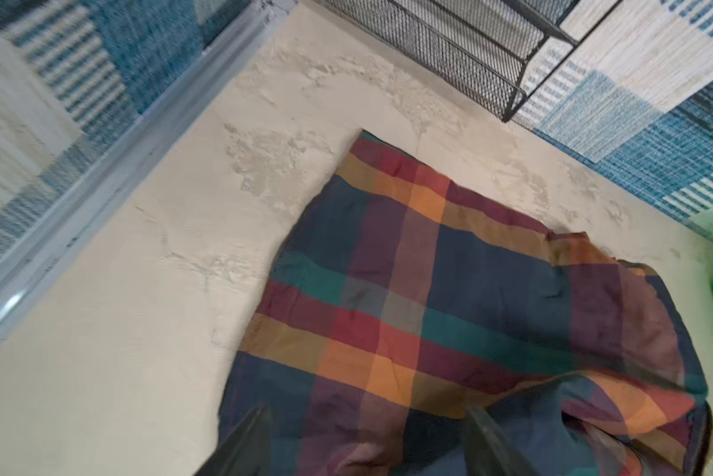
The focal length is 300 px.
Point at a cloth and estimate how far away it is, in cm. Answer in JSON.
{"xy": [429, 308], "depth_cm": 34.8}
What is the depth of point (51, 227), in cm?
32.1
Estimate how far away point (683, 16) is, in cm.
36.2
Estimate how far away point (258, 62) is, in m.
0.41
